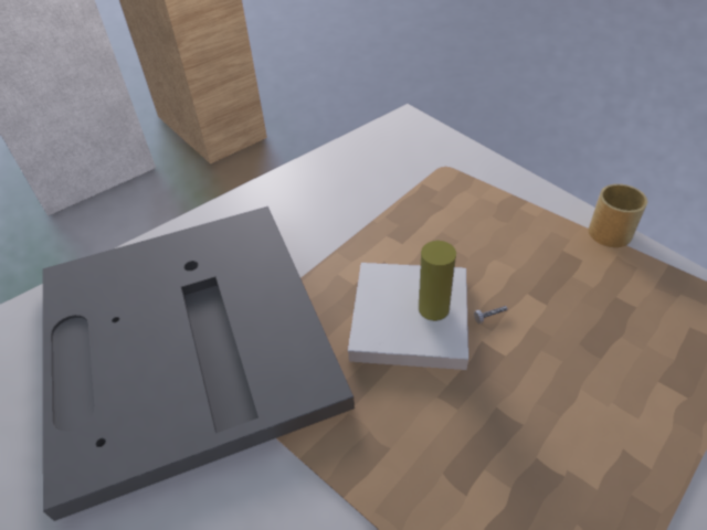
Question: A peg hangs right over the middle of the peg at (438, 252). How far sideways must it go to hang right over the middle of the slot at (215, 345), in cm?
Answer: 15.4

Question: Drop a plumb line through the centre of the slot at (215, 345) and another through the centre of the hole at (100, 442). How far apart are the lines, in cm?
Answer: 9.0

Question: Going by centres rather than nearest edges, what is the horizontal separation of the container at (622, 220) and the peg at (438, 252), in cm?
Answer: 17.5

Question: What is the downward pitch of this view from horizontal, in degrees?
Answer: 46

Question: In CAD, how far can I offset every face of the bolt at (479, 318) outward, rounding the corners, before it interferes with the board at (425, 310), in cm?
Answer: 0.6

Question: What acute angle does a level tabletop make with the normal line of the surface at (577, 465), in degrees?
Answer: 90

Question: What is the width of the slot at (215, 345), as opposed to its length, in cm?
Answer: 2.7

